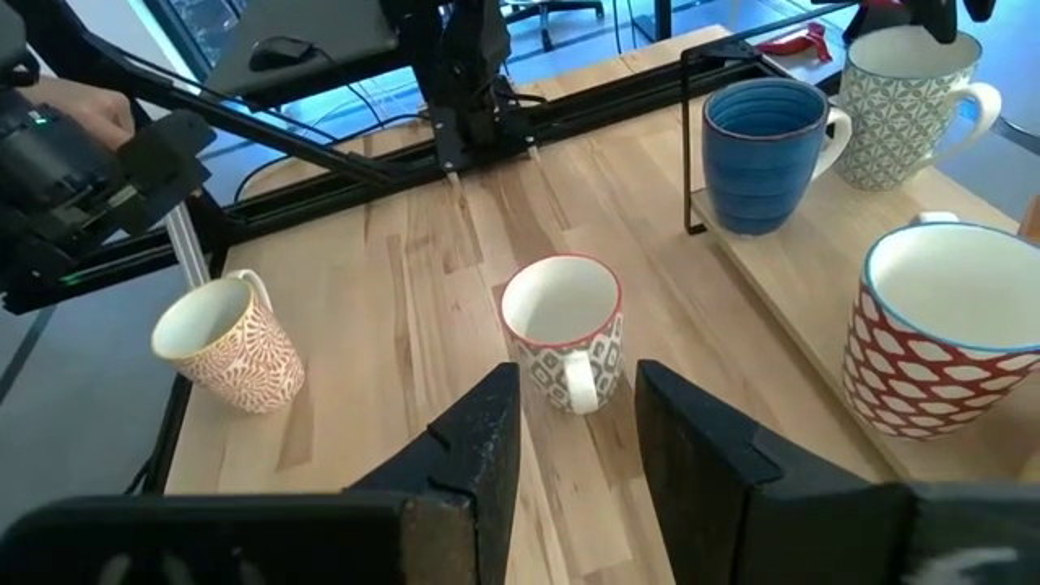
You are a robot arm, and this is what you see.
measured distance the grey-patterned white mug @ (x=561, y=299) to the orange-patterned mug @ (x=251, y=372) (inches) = 10.4
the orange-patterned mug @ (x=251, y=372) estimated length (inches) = 4.6
